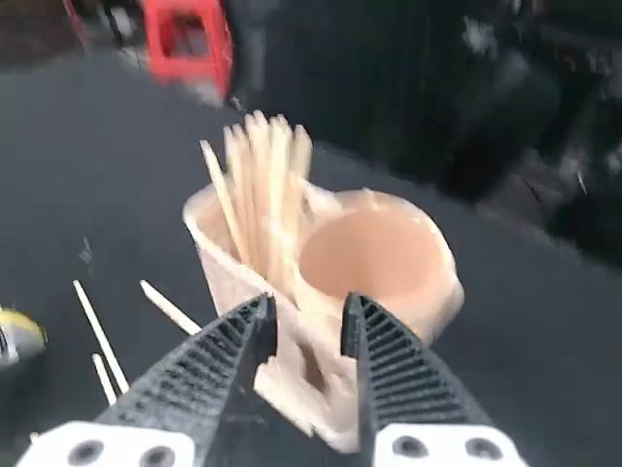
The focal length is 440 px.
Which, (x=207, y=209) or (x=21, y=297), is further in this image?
(x=21, y=297)

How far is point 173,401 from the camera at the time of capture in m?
0.087

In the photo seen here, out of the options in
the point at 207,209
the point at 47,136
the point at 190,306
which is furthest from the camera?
the point at 47,136

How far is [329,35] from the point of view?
683 mm

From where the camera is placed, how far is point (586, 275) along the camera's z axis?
40.2 cm

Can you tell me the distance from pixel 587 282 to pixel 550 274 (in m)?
0.032

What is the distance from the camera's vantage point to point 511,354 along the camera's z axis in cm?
35.7

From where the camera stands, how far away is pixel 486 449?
0.249 feet

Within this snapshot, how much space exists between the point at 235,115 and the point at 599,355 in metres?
0.463

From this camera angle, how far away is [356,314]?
125 millimetres

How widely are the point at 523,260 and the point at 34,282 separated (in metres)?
0.452

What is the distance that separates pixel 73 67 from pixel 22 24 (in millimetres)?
1729

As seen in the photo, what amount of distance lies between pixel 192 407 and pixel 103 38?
2324mm

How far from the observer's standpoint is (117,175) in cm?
48.6

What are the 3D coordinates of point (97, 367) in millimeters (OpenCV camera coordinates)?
(-177, 107, 352)

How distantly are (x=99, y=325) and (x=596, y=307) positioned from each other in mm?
428

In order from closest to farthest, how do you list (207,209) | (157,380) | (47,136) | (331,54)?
(157,380) < (207,209) < (47,136) < (331,54)

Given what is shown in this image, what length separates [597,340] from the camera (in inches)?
14.37

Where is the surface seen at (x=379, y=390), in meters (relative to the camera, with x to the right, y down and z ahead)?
(0.013, 0.033, 0.092)

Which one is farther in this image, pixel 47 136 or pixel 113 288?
pixel 47 136

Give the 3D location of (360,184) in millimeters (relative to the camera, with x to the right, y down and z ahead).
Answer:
(45, -54, 482)

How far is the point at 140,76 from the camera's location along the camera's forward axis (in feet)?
1.999

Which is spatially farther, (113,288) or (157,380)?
(113,288)
